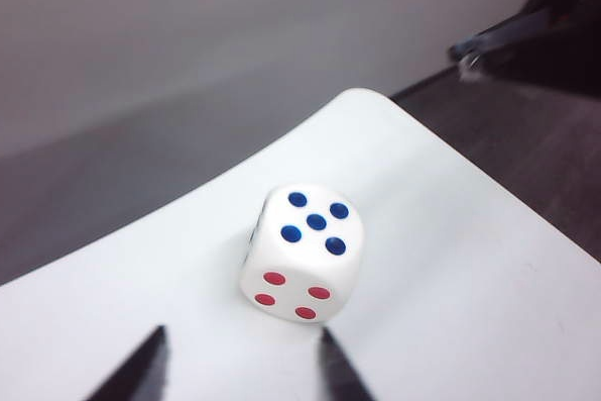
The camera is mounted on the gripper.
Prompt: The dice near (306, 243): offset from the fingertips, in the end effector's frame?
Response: Right: 0.021 meters; down: 0.130 meters; forward: 0.190 meters.

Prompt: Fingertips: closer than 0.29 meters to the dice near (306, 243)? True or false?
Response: True.

